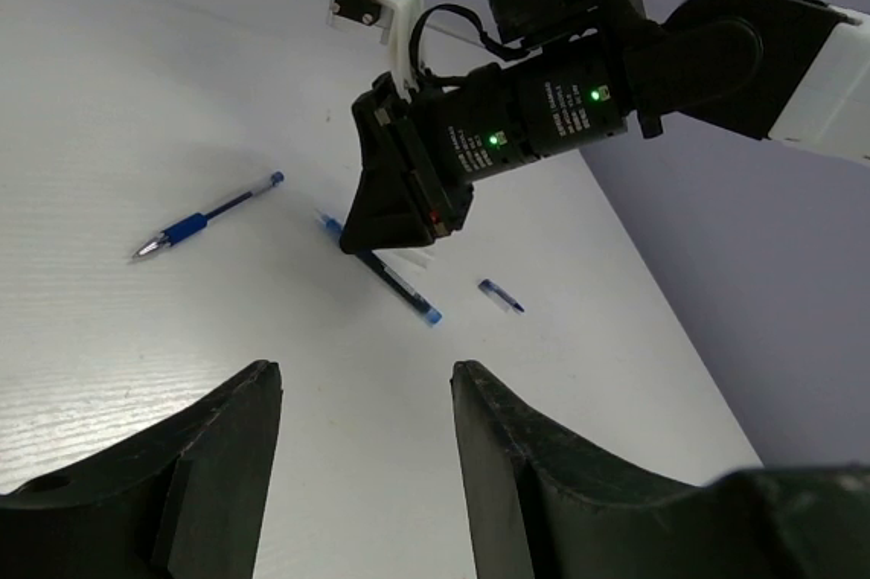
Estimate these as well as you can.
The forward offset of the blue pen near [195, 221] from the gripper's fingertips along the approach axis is 18.1 cm.
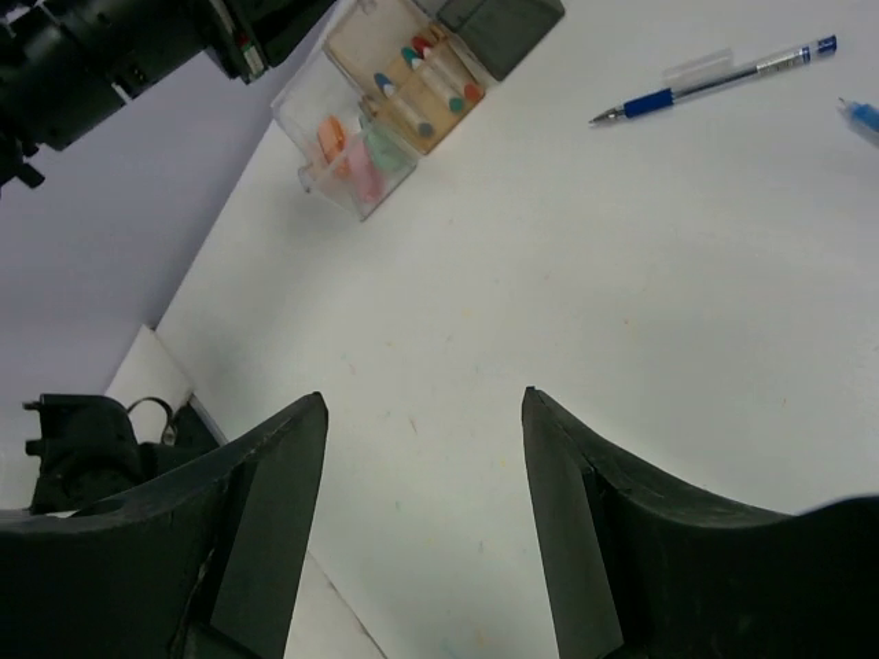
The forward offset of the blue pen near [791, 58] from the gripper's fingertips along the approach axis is 22.4 cm.
